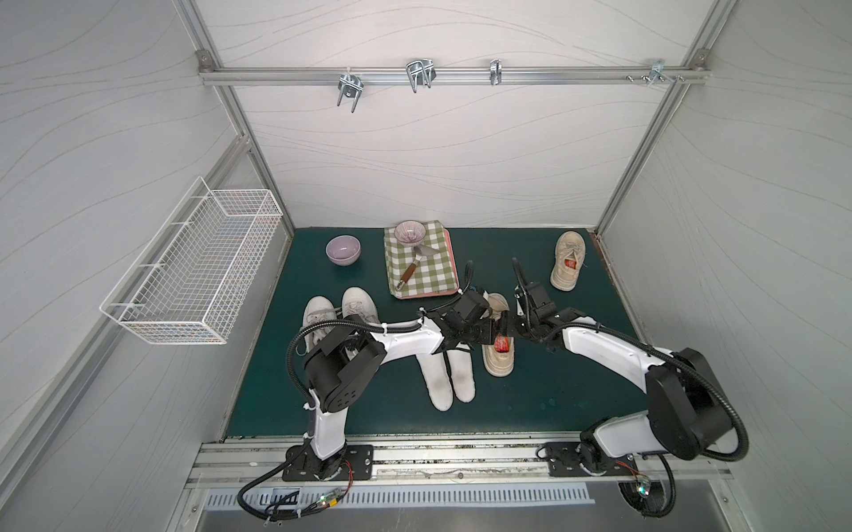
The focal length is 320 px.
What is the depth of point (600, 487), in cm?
72.6
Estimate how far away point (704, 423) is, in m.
0.440
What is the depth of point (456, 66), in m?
0.822
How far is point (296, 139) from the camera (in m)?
0.973
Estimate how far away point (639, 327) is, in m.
1.037
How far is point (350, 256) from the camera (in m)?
1.077
